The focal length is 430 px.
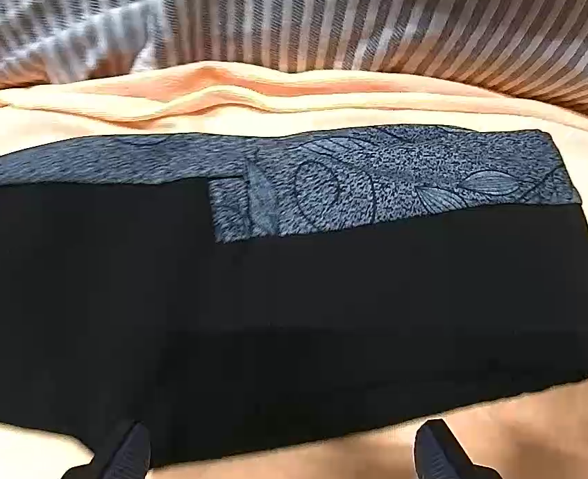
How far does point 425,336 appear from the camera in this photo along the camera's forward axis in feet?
0.688

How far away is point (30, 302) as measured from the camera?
22.1 cm

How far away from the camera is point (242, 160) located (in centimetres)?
26.1

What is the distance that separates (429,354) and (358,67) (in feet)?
0.634

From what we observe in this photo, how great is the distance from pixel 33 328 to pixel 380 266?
201 millimetres

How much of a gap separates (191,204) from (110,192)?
0.055 m

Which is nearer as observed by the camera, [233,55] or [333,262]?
[333,262]

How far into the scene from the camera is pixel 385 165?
0.761 ft

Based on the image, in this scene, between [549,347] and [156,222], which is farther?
[156,222]

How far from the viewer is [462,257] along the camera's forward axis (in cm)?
21.1

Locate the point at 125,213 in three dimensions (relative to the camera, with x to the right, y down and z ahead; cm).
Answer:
(-10.2, -1.8, 24.8)

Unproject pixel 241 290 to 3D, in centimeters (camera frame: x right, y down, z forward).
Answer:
(-2.8, 2.7, 22.4)

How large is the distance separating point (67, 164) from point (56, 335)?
0.109 m

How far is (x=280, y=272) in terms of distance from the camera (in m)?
0.223

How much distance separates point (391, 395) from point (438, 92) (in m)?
0.206

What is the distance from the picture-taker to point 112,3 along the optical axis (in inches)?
9.04

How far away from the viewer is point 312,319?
21.5 centimetres

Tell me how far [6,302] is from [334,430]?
0.209 meters

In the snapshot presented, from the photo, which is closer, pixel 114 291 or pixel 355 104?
pixel 114 291

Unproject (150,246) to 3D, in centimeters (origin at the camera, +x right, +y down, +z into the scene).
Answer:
(-8.3, 0.3, 24.0)

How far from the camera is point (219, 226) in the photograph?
24.0 cm
